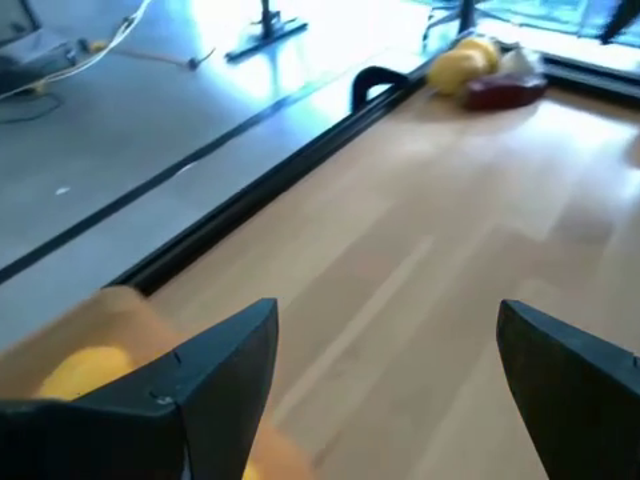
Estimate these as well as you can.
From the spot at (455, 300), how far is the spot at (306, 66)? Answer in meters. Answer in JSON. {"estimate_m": 2.52}
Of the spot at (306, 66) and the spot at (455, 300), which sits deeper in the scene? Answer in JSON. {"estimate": "spot at (306, 66)"}
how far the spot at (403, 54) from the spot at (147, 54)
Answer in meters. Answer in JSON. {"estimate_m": 1.61}
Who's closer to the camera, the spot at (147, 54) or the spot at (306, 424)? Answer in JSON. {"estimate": "spot at (306, 424)"}
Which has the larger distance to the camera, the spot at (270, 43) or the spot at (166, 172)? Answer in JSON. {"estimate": "spot at (270, 43)"}
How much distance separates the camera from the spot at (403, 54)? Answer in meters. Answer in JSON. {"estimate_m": 2.66}
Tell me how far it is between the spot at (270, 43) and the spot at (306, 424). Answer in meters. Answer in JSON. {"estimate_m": 2.93}
